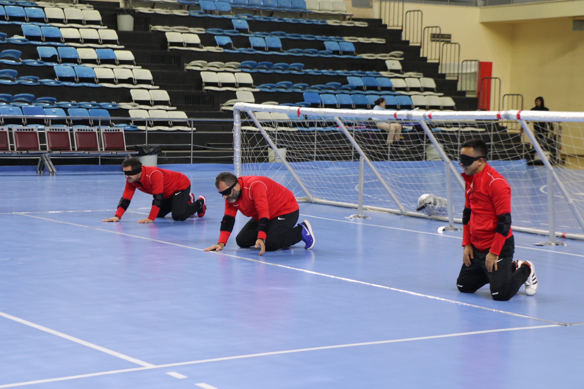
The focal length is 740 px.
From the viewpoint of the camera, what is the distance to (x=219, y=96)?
22547 mm

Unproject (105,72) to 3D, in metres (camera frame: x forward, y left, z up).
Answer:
(20.61, 5.20, 3.40)

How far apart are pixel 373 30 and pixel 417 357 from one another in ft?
81.1

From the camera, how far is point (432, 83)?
88.3ft

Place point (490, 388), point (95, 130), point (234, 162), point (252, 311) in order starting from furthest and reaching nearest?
point (95, 130), point (234, 162), point (252, 311), point (490, 388)

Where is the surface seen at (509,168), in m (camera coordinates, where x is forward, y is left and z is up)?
(22.77, -6.71, 0.79)

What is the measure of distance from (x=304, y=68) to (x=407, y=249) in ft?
57.1

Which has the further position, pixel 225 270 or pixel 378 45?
pixel 378 45

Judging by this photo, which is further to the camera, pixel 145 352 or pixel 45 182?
pixel 45 182

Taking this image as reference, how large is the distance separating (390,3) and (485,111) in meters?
21.0

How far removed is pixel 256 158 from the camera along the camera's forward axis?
20.0m

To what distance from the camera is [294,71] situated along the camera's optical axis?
24.3 m

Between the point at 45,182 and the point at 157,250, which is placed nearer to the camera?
the point at 157,250

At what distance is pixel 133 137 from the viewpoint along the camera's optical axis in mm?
19578

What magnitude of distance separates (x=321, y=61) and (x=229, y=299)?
20.5m

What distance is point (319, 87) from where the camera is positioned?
79.9 ft

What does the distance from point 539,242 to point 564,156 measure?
18016mm

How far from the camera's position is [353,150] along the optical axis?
21672 mm

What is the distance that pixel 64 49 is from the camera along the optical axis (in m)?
20.7

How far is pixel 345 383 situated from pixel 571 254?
549 cm

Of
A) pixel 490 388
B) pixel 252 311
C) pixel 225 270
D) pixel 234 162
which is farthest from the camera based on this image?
pixel 234 162

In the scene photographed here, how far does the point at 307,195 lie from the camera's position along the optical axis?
13.4 metres

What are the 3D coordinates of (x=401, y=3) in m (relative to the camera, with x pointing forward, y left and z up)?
(29.25, -4.35, 7.57)
